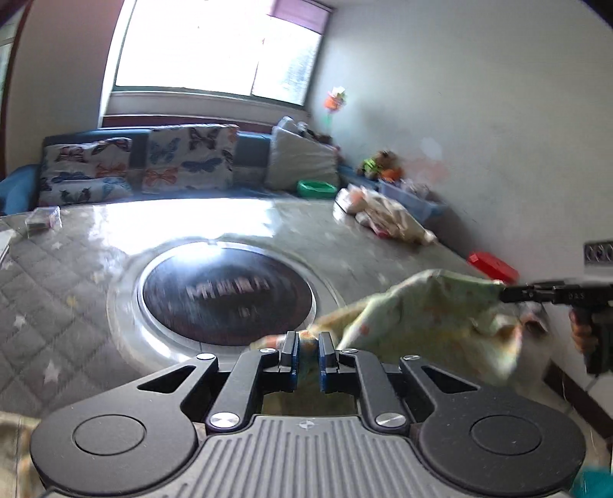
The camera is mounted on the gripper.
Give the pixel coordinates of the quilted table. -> x=77, y=268
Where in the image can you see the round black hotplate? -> x=226, y=291
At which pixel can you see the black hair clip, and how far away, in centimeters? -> not visible
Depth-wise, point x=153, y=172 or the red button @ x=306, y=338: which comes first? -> not visible
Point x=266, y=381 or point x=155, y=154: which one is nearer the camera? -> point x=266, y=381
